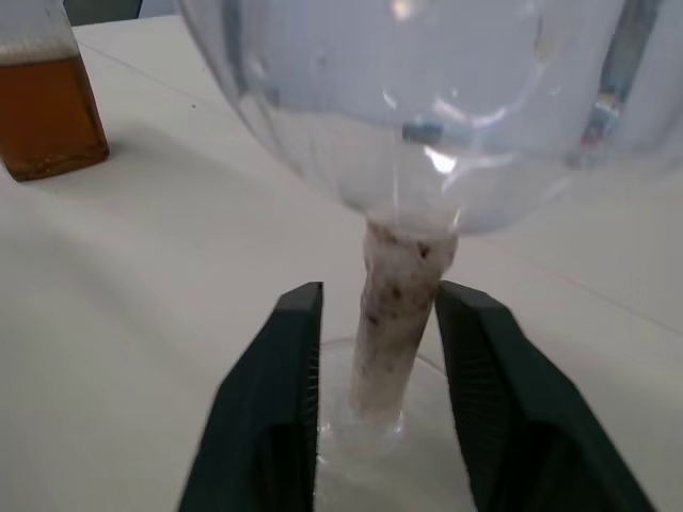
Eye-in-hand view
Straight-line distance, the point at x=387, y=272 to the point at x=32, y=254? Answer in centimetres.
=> 20.9 cm
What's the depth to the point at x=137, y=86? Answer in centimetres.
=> 41.4 cm
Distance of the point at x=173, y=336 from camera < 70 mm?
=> no
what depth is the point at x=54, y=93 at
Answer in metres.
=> 0.242 m
